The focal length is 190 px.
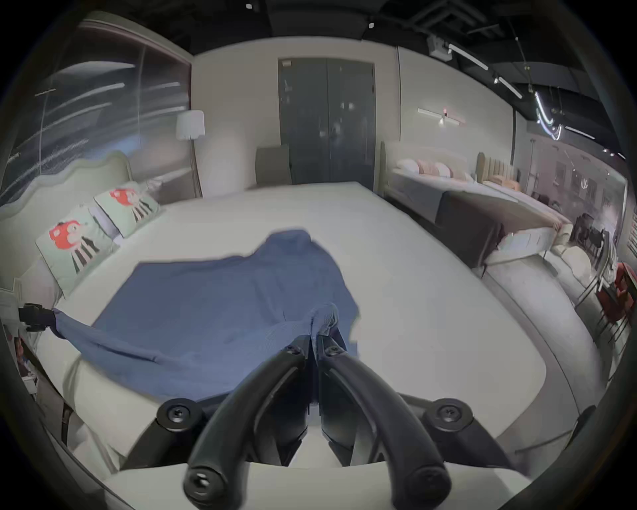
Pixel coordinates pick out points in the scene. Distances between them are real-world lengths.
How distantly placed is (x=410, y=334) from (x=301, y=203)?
30.87 inches

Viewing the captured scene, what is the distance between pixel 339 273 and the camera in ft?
1.381

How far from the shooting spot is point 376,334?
28.5 cm

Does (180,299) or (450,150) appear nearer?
(180,299)

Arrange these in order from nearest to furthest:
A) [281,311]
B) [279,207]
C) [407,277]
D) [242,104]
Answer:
1. [281,311]
2. [407,277]
3. [279,207]
4. [242,104]

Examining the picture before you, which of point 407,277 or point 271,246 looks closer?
point 407,277

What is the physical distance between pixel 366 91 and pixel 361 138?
31.44 inches

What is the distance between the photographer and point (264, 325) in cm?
29.1

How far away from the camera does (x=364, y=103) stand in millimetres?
2206

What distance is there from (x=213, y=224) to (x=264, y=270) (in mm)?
485

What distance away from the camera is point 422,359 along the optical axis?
23.6 cm

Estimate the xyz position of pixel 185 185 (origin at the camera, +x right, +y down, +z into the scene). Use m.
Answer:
(-1.845, -0.977, 2.073)

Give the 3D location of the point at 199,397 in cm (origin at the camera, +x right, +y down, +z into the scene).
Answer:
(-15.2, 17.9, 16.3)

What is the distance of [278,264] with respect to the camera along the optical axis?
1.459 ft

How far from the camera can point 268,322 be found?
0.301 m

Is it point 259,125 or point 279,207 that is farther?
point 259,125

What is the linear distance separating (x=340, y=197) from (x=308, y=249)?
60.4 cm

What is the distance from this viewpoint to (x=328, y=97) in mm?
2132

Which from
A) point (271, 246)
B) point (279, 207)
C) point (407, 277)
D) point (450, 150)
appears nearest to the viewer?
point (407, 277)

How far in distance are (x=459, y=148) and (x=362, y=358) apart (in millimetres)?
4148

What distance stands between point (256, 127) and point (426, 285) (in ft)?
9.534

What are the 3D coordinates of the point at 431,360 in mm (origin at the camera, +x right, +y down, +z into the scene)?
(176, 163, 231)

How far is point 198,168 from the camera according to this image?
2355mm
